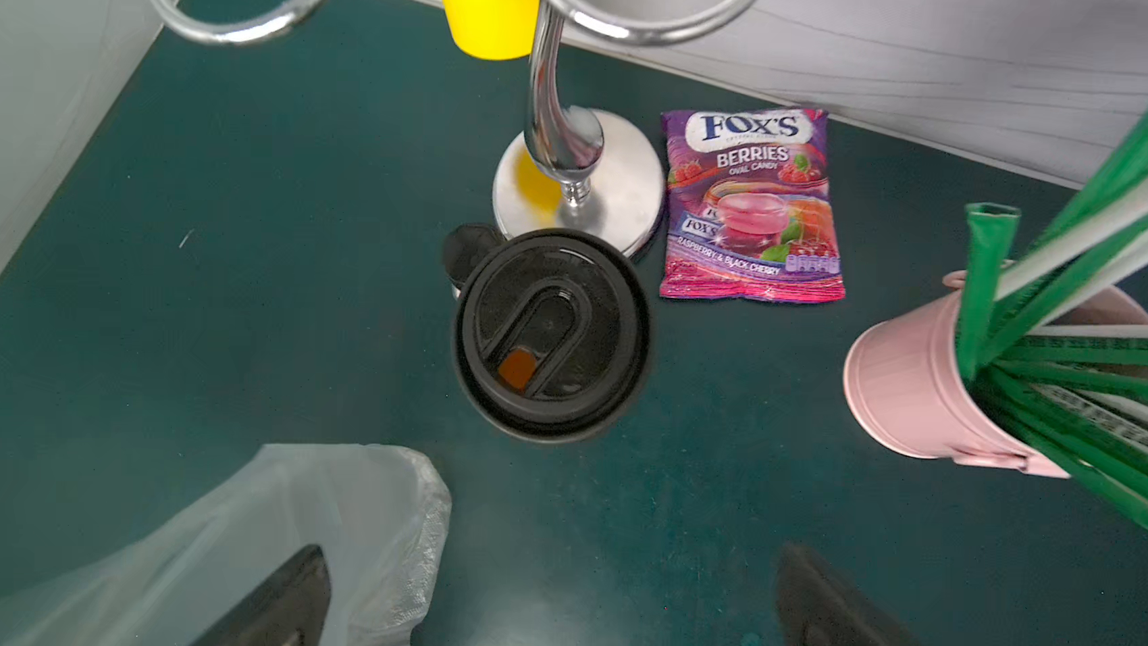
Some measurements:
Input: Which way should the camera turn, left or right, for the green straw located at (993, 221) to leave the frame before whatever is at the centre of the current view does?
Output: left
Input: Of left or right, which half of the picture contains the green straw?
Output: right
